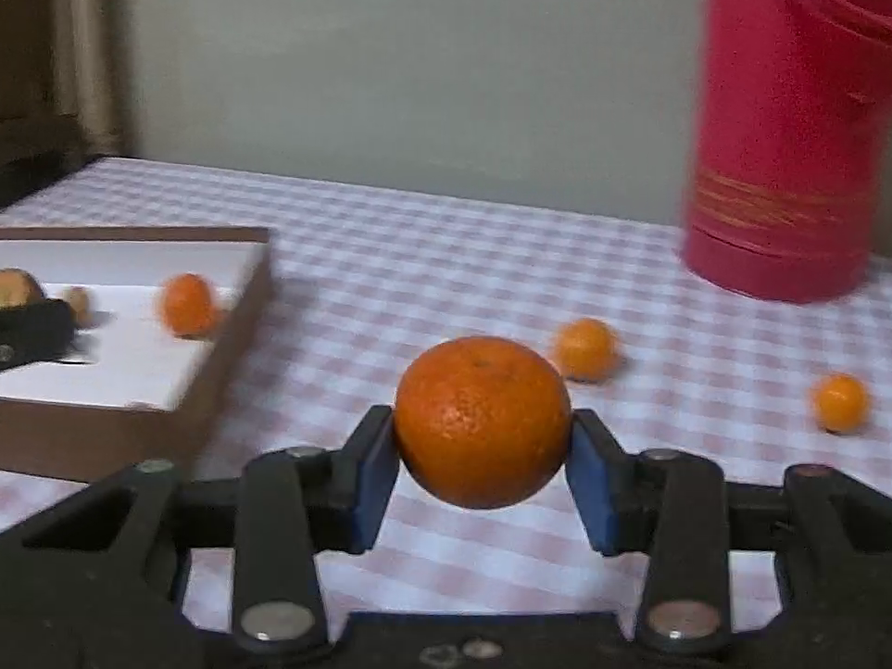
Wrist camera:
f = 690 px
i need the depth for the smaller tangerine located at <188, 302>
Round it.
Around 0.38 m.
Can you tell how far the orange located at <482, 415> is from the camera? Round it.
It's 0.13 m away.
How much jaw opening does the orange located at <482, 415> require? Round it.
Maybe 0.03 m.
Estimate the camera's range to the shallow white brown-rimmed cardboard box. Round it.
It's roughly 0.25 m from the lens.
